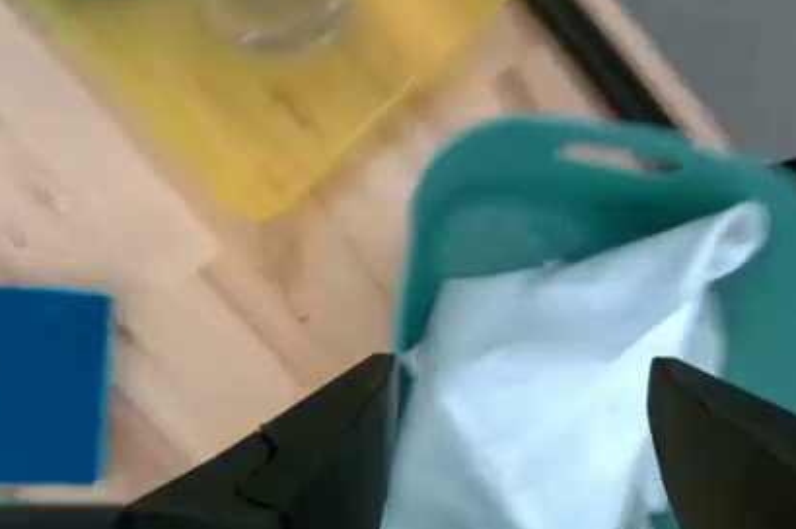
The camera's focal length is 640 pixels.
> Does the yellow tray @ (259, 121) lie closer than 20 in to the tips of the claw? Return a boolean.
True
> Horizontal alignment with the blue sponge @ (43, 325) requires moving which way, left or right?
That's left.
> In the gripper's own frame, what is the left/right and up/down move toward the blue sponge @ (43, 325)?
It's 23.2 cm left and 8.5 cm down in the gripper's frame.
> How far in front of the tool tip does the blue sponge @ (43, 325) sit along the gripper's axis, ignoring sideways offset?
Something like 20.3 cm.
